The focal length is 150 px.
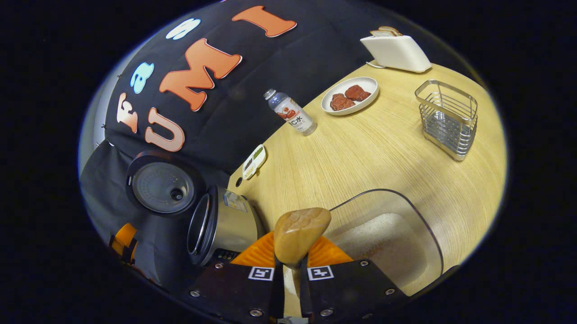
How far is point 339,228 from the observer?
21.7 centimetres

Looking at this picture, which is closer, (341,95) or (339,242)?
(339,242)

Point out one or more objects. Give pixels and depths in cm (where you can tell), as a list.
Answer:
- wire chopstick holder [447, 118]
- wooden spoon [300, 233]: 8.4 cm
- clear container [389, 239]

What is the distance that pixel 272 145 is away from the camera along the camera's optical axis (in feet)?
2.116

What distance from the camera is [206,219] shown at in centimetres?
24.4

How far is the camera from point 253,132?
2.429 feet

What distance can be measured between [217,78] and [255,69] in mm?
182

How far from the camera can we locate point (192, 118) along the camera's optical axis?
612 millimetres

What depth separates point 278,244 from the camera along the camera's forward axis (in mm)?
86

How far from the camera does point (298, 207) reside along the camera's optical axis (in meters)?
0.329

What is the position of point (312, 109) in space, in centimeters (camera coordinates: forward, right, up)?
(56.5, 9.9, 26.7)

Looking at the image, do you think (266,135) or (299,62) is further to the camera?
(266,135)

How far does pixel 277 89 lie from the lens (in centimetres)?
57.6

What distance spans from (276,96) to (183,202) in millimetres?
464

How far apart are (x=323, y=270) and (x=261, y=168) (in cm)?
55.3

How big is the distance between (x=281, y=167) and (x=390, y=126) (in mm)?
360

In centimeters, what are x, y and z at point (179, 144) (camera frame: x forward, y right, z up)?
(72.1, -69.5, 15.3)

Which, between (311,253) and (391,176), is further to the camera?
(391,176)
